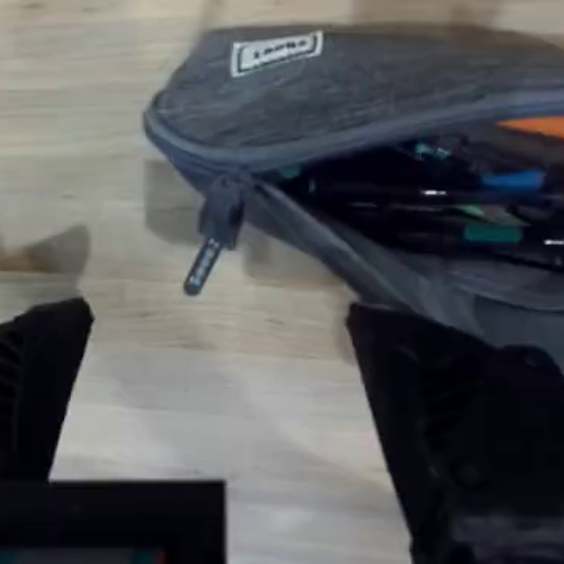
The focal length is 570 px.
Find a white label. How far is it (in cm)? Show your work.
Pixel: (265, 54)
Opposite edges: (232, 60), (322, 48)
Size in pixels = √((322 - 232)² + (60 - 48)²) = 91 px
True size ≈ 3.6 cm
Distance = focal length · true size / size in pixels = 570 · 3.6 / 91 = 22.5 cm
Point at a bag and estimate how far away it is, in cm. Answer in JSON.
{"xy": [282, 96], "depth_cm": 20.9}
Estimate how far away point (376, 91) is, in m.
0.192
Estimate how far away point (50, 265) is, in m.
0.341
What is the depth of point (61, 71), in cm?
29.6
